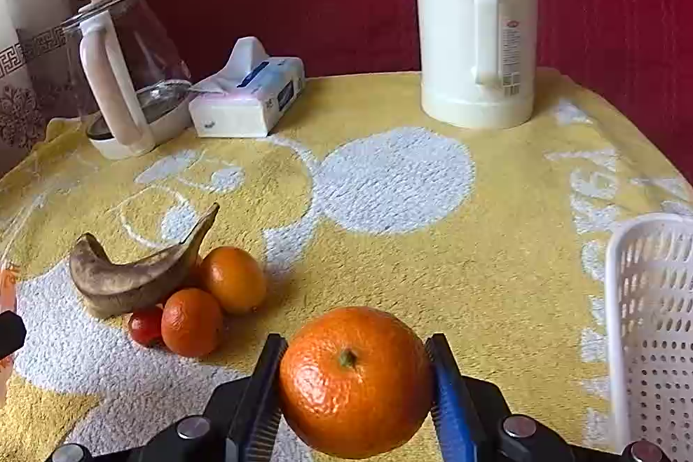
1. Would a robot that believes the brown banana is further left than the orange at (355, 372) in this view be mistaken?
No
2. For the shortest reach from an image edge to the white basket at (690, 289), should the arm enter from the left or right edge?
Right
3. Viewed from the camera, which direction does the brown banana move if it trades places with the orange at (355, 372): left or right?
Right
